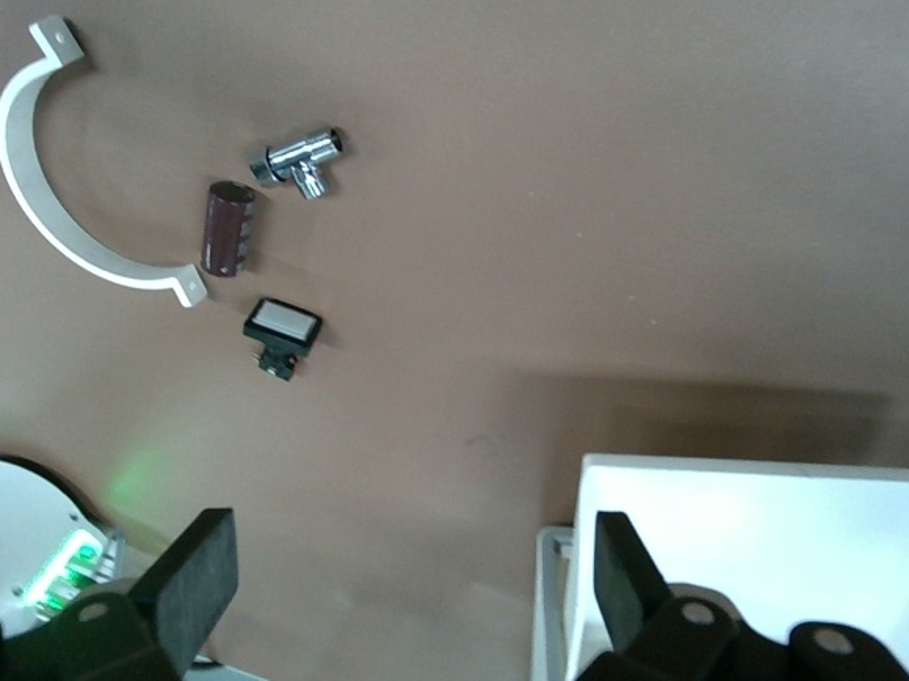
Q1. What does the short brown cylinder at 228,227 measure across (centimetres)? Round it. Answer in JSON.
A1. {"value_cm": 3}

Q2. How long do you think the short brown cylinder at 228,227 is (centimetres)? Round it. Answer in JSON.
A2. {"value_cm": 7}

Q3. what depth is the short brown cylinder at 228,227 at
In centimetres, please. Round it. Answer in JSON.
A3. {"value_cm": 40}

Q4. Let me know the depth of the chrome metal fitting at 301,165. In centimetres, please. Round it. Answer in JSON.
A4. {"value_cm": 38}

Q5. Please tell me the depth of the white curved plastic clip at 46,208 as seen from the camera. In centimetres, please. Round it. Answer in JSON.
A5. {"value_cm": 43}

